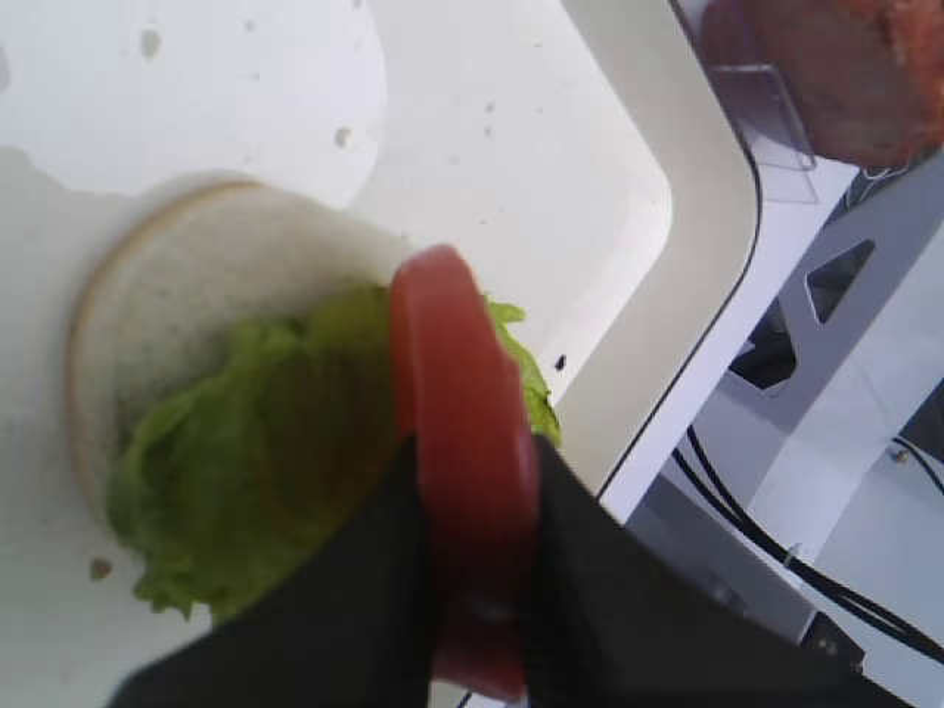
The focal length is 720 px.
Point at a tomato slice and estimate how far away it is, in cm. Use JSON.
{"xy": [457, 382], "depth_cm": 9.3}
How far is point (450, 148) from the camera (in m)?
0.171
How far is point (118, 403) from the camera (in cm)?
12.8
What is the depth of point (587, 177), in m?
0.201
